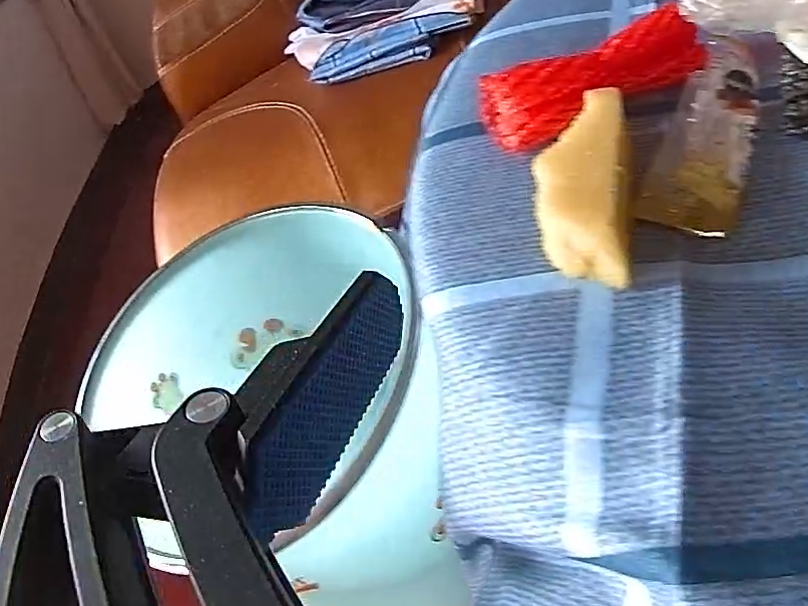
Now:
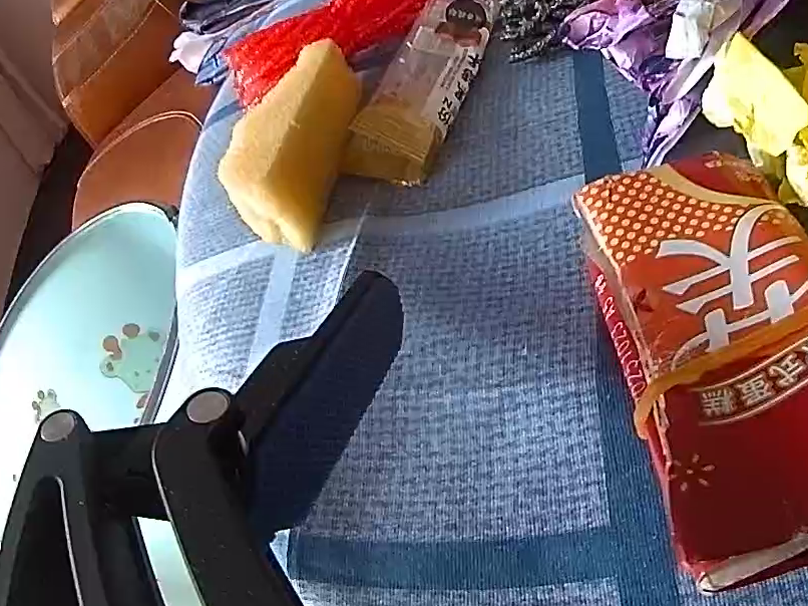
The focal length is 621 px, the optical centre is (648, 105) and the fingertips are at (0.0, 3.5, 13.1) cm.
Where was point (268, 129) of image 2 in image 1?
[588, 171]
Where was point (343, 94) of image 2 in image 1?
[629, 143]
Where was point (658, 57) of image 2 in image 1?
out of view
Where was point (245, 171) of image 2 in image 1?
[575, 208]
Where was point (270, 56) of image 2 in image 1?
[538, 93]
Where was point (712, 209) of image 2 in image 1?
out of view
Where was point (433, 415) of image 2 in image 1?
[799, 433]
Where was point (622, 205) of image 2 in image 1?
out of view
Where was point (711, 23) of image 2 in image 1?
out of view
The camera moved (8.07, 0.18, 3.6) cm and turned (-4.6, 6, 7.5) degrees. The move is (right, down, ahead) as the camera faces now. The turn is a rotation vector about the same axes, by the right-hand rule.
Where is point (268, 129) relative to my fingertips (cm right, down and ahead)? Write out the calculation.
Match in image 1: (588, 171)
Lens distortion: too large to triangulate
Depth ≈ 17.0 cm
Right of the camera ≈ -12.1 cm
Down from the camera ≈ 0.8 cm
From the fingertips = (right, down, depth) − fingertips = (-12.1, 0.8, 17.0) − (0.0, 3.5, 13.1) = (-12.1, -2.7, 3.9) cm
Is that point where the fingertips would close? no
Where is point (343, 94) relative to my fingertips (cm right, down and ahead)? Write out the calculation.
Match in image 1: (629, 143)
Lens distortion: too large to triangulate
Depth ≈ 20.6 cm
Right of the camera ≈ -11.1 cm
Down from the camera ≈ -0.4 cm
From the fingertips = (right, down, depth) − fingertips = (-11.1, -0.4, 20.6) − (0.0, 3.5, 13.1) = (-11.1, -3.9, 7.5) cm
Is that point where the fingertips would close? no
